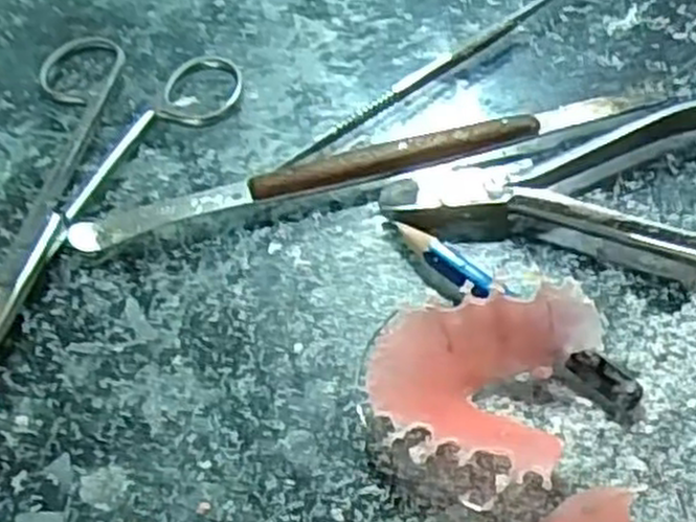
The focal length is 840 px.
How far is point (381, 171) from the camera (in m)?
0.235
